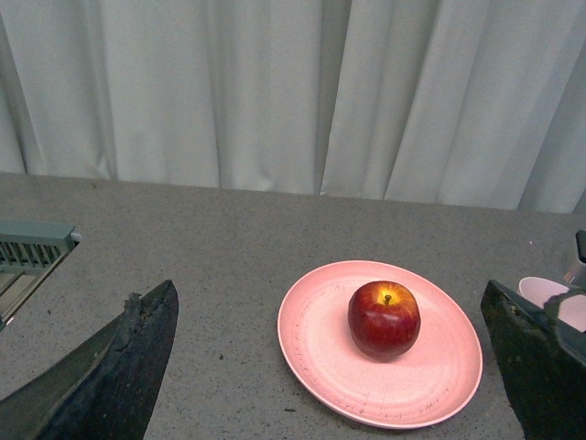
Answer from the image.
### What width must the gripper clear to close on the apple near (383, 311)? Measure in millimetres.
About 75 millimetres

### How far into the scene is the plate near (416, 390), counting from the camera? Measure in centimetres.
About 37.6 centimetres

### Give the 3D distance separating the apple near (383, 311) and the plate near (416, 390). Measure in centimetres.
About 9.0 centimetres

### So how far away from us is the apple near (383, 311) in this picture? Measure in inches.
About 14.7 inches

